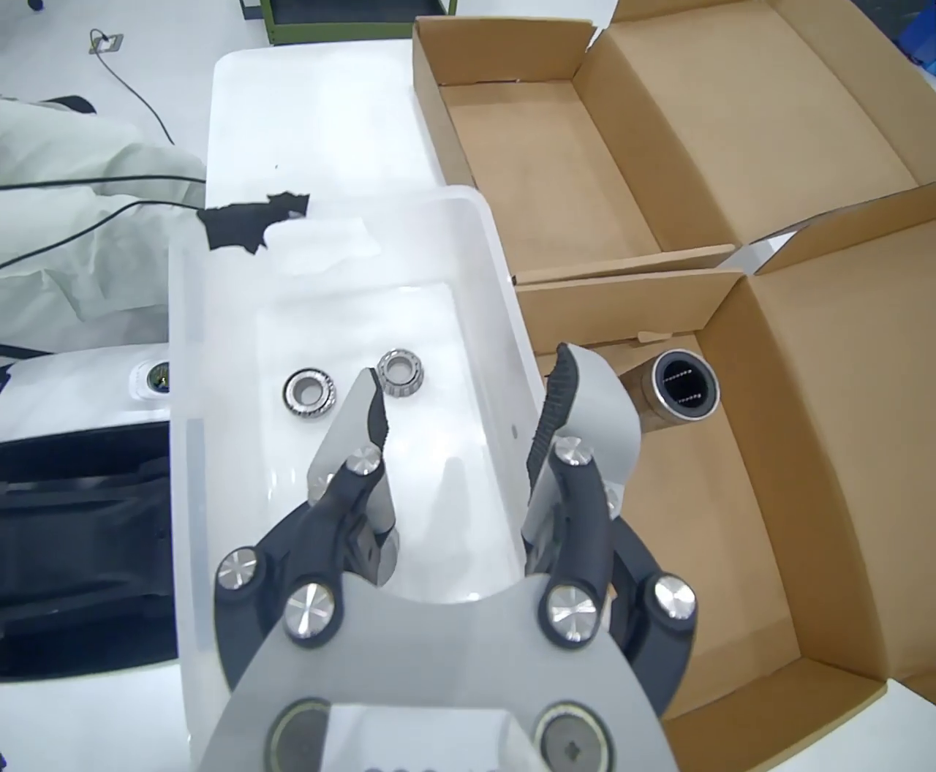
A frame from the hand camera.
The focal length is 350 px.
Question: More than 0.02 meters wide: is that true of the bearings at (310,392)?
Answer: Yes.

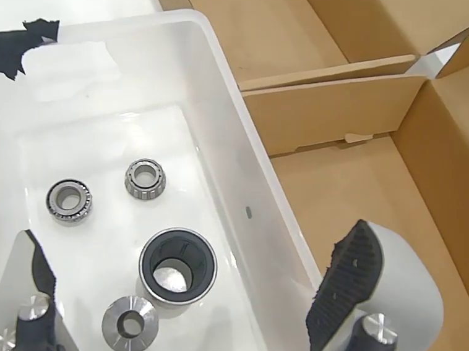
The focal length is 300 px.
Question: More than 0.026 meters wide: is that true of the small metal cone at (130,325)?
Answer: Yes.

